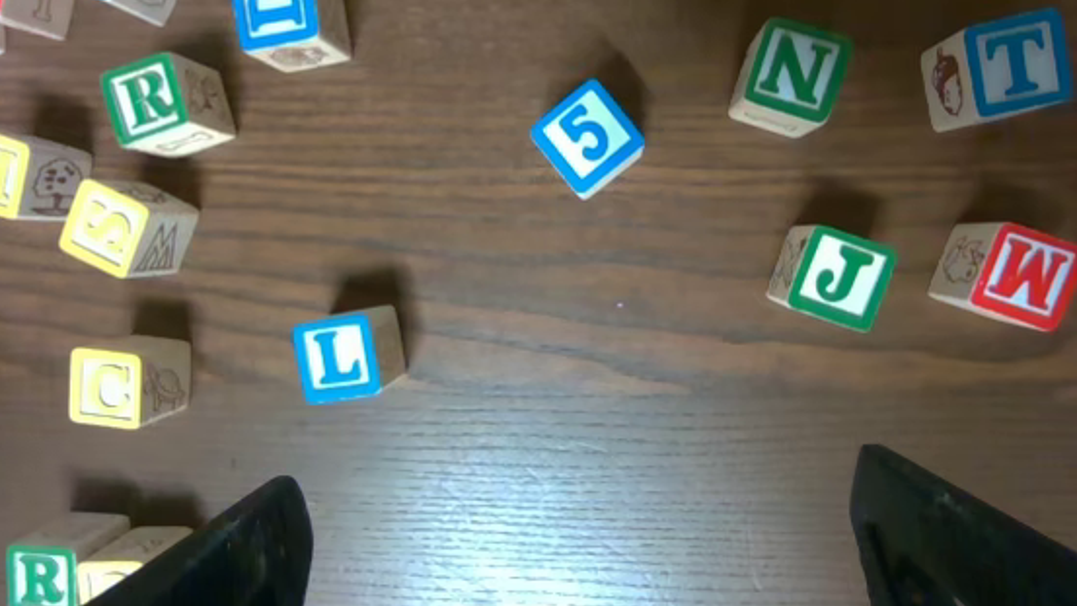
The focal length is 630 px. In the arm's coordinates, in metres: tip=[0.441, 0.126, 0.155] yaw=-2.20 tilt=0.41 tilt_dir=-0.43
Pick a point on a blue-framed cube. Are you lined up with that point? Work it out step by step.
Blue-framed cube: pixel (587, 135)
Going straight down, the gripper lands at: (597, 363)
Offset right in the picture ≈ -0.002 m
Offset up in the picture ≈ 0.084 m
Picture right, in the arm's axes = (cos(yaw), sin(yaw)) = (cos(-2.20), sin(-2.20)) = (-0.589, -0.808)
Picture up, in the arm's axes = (-sin(yaw), cos(yaw)) = (0.808, -0.589)
Move = offset right × picture right + offset up × picture up = -0.002 × (-0.589, -0.808) + 0.084 × (0.808, -0.589) = (0.069, -0.048) m
Target = tip + move = (0.441, 0.126) + (0.069, -0.048) = (0.510, 0.078) m
Distance to move = √(0.069² + (-0.048)²) = 0.084 m
Lined up (within 0.02 m)? 0.084 ≥ 0.02, so no
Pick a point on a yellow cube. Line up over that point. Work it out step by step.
Yellow cube: pixel (127, 232)
Going straight down, the gripper lands at: (597, 363)
Offset right in the picture ≈ -0.177 m
Offset up in the picture ≈ 0.051 m
Picture right, in the arm's axes = (cos(yaw), sin(yaw)) = (cos(-2.20), sin(-2.20)) = (-0.589, -0.808)
Picture up, in the arm's axes = (-sin(yaw), cos(yaw)) = (0.808, -0.589)
Move = offset right × picture right + offset up × picture up = -0.177 × (-0.589, -0.808) + 0.051 × (0.808, -0.589) = (0.145, 0.113) m
Target = tip + move = (0.441, 0.126) + (0.145, 0.113) = (0.586, 0.239) m
Distance to move = √(0.145² + 0.113²) = 0.184 m
Lined up to begin with (within 0.02 m)? 0.184 ≥ 0.02, so no
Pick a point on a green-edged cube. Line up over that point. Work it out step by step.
Green-edged cube: pixel (166, 100)
Going straight down, the gripper lands at: (597, 363)
Offset right in the picture ≈ -0.158 m
Offset up in the picture ≈ 0.100 m
Picture right, in the arm's axes = (cos(yaw), sin(yaw)) = (cos(-2.20), sin(-2.20)) = (-0.589, -0.808)
Picture up, in the arm's axes = (-sin(yaw), cos(yaw)) = (0.808, -0.589)
Move = offset right × picture right + offset up × picture up = -0.158 × (-0.589, -0.808) + 0.100 × (0.808, -0.589) = (0.174, 0.069) m
Target = tip + move = (0.441, 0.126) + (0.174, 0.069) = (0.615, 0.195) m
Distance to move = √(0.174² + 0.069²) = 0.187 m
Lined up to begin with (within 0.02 m)? 0.187 ≥ 0.02, so no
